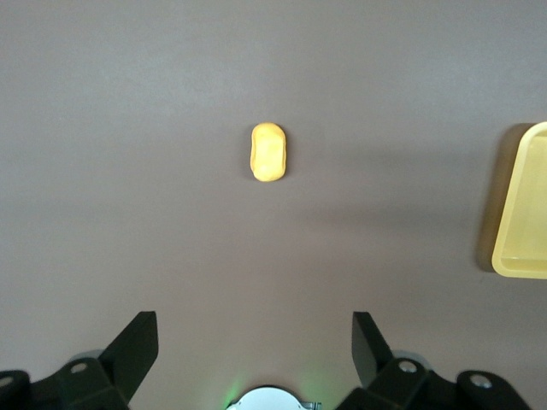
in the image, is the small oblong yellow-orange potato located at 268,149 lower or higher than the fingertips Higher.
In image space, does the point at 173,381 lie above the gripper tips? No.
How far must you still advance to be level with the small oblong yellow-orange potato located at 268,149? About 350 mm.
